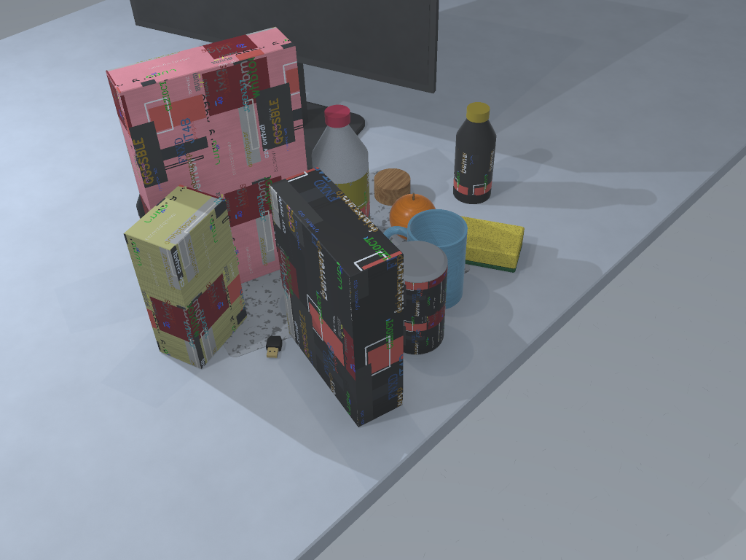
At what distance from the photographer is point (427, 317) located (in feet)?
2.863

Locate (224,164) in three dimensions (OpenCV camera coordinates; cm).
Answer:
(-16.4, -12.8, 88.8)

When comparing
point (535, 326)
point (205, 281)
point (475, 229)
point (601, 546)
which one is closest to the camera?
point (205, 281)

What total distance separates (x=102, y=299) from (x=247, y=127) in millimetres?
301

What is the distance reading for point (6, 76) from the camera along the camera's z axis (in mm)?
1413

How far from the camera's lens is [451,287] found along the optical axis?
94.7 centimetres

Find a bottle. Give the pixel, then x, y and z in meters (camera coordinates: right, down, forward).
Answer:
(474,156), at (0.135, -0.164, 1.063)

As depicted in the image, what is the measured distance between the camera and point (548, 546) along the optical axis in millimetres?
1415

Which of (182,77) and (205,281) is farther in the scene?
(205,281)

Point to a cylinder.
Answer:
[391, 185]

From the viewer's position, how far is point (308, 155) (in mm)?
1196

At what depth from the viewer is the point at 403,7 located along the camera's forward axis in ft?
3.346

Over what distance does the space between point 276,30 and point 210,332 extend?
0.339 metres

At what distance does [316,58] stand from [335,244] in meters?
0.497

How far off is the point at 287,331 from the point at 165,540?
283 millimetres

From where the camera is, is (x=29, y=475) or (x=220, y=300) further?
(x=220, y=300)

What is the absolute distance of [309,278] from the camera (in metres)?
0.795

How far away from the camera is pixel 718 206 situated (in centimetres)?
210.0

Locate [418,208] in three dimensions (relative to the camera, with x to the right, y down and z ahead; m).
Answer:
(0.058, -0.092, 1.025)
